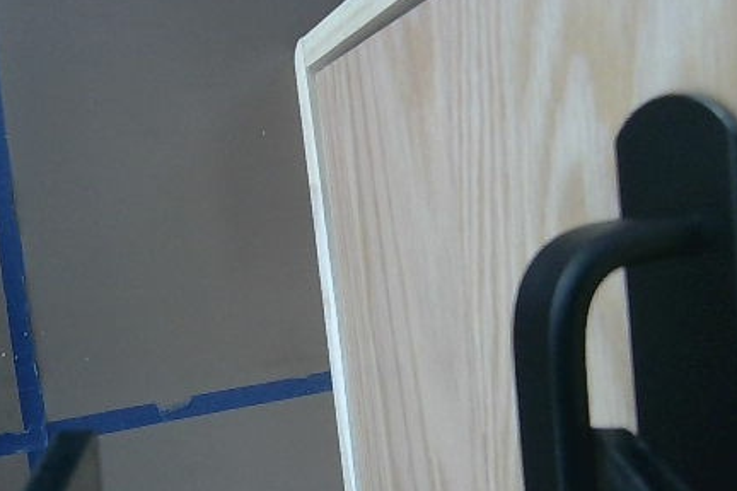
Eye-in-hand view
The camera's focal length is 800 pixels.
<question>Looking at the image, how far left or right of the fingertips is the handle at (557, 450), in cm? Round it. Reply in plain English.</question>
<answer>To line the gripper up with the handle at (557, 450), it needs to move 4 cm right.</answer>
